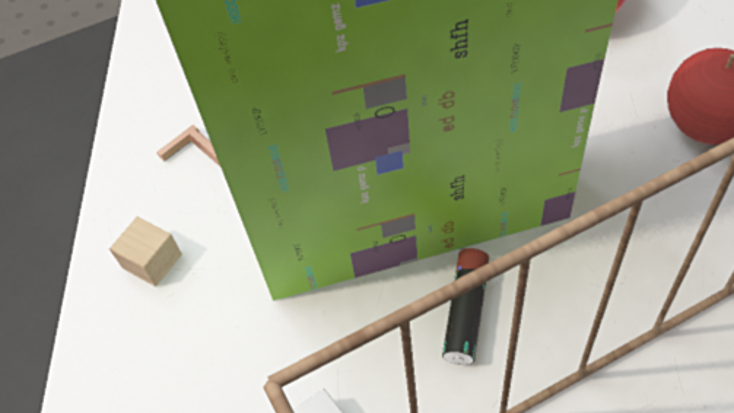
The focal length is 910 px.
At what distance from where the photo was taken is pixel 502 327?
1.681 ft

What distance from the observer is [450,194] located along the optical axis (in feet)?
1.60

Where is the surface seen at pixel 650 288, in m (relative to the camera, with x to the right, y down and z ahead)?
(0.165, 0.047, 0.517)

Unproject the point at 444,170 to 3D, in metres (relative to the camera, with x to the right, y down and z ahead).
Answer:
(0.040, -0.019, 0.465)

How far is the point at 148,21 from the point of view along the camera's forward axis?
655 mm

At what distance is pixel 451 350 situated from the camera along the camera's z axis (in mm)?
489

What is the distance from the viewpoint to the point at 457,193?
1.599ft

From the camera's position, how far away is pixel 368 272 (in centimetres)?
53.4

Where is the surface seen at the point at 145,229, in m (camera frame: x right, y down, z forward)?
(-0.125, 0.014, 0.536)

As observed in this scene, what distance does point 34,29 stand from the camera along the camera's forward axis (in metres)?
1.76

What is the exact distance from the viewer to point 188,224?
56.5cm

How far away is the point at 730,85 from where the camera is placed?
523 millimetres
